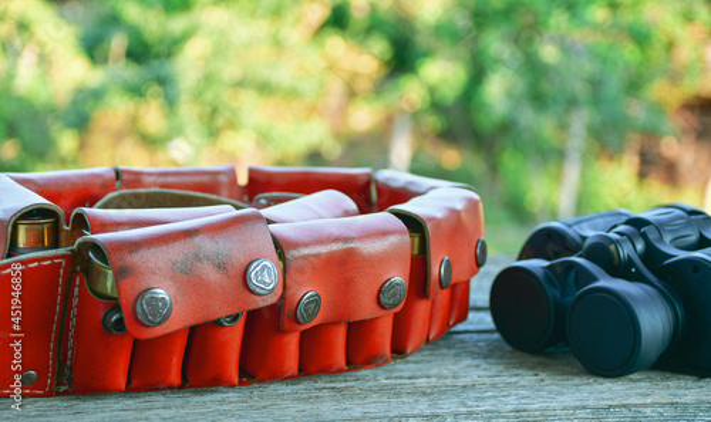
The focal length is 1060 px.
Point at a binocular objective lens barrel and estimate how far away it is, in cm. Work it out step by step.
Position in the image: (619, 327)
Endpoints: (568, 333), (673, 320)
Size in the image = sqrt((673 - 568)^2 + (333 - 320)^2) = 106 px
Real size: about 5.6 cm
Distance = focal length * real size / size in the image = 1060 * 5.6 / 106 = 56.0 cm
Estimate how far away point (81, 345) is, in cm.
52.7
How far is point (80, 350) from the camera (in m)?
0.528
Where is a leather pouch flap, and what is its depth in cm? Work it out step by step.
Position in the image: (191, 270)
Endpoints: (115, 280), (278, 259)
Size in the image = sqrt((278 - 115)^2 + (280 - 259)^2) = 164 px
Real size: about 7.9 cm
Distance = focal length * real size / size in the image = 1060 * 7.9 / 164 = 51.1 cm
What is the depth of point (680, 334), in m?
0.578
